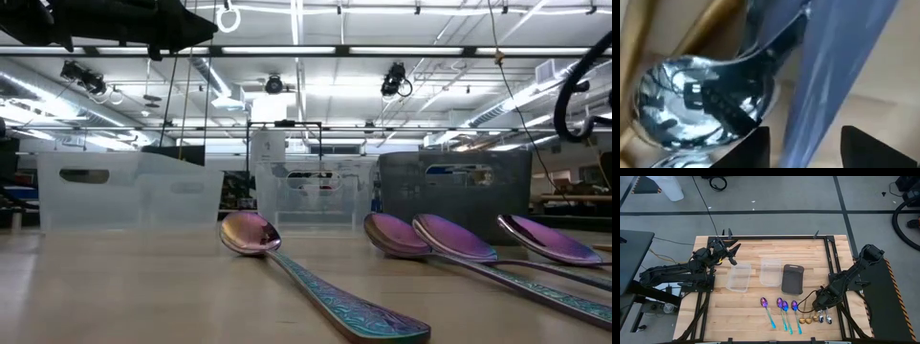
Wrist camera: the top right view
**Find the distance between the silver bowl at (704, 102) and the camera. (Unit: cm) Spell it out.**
nine centimetres

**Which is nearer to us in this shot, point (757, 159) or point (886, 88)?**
point (757, 159)

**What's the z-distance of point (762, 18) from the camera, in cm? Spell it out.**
eight centimetres

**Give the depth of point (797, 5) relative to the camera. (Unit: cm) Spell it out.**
eight centimetres

